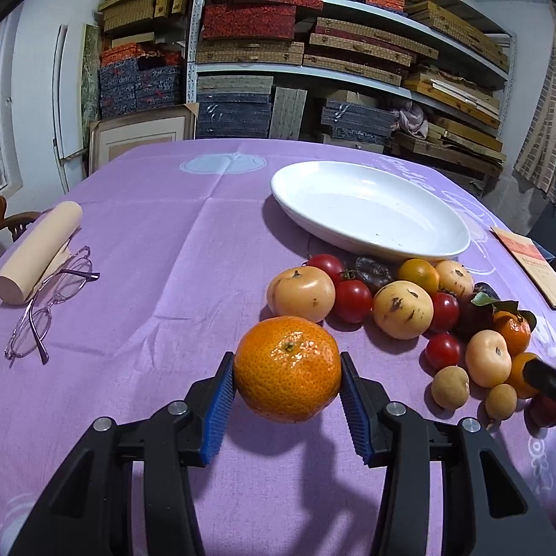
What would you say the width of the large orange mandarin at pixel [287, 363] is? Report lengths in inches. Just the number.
1.7
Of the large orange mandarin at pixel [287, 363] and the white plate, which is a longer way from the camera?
white plate
